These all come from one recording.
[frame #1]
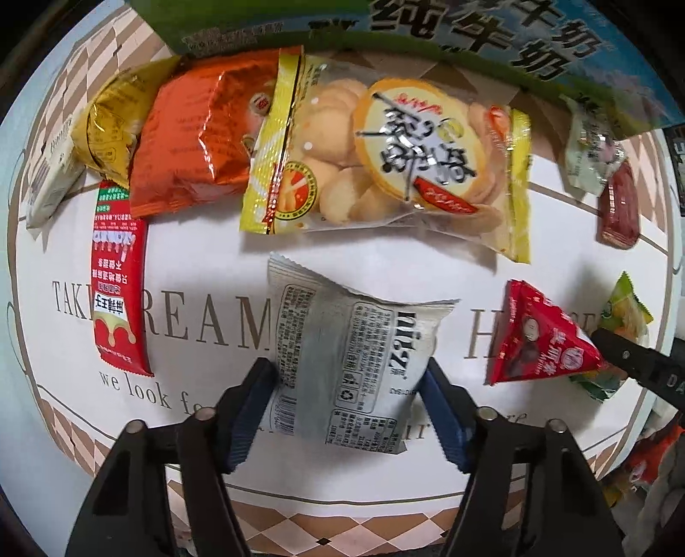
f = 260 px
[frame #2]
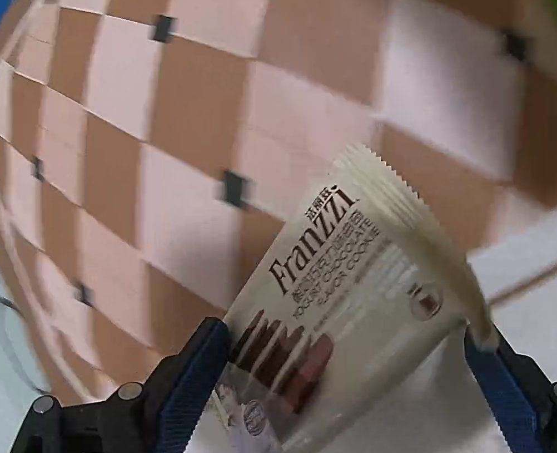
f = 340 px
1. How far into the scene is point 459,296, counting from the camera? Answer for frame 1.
Maybe 31 cm.
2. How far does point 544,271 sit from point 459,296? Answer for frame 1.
Around 15 cm.
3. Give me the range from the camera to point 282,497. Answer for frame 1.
About 36 cm from the camera.
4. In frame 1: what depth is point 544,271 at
30 cm from the camera.
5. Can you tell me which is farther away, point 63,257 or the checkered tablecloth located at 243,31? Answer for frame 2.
Looks like point 63,257.
